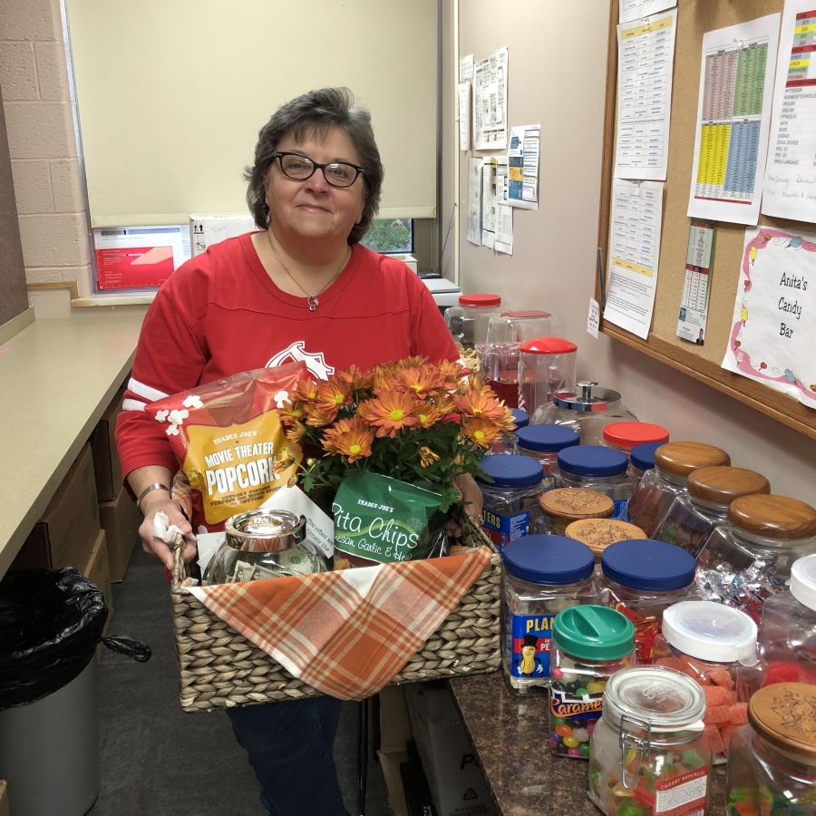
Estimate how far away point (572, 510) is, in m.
1.203
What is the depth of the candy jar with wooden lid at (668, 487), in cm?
126.5
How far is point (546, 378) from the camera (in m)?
2.010
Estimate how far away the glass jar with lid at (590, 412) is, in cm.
168.3
